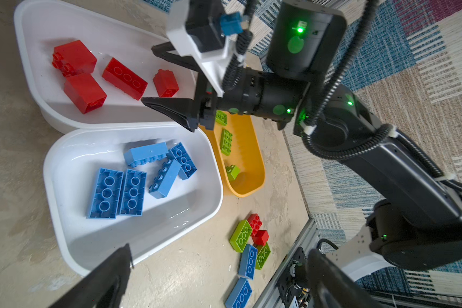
### How far is the red lego at pixel (117,74) in front of your fingers, counting only the direction they point?
26.4 centimetres

### What's the approach distance from the fingertips to the green lego at pixel (240,236)?
24.0 centimetres

### How far ahead of your fingertips is the yellow-orange plastic tub at pixel (244,157), counting only the way the gripper faces?
39.4 centimetres

### How much do I need to move up or down, in my own frame, to center the gripper on the red lego at pixel (117,74)?
6.7 centimetres up

### In this wrist-cam shot, is the red lego at pixel (117,74) on the left or the right side of the fingers?
left

### The green lego at pixel (240,236) — left of the gripper or not?
no

